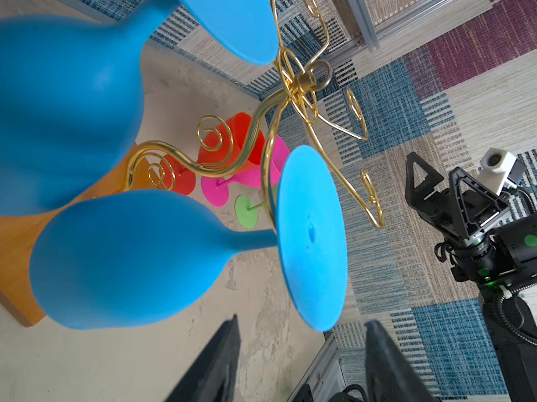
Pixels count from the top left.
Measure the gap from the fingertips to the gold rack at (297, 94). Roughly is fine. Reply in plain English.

The distance separating the gold rack at (297, 94) from the fingertips is 15cm.

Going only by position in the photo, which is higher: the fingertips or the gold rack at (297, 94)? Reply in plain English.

The gold rack at (297, 94) is higher in the photo.

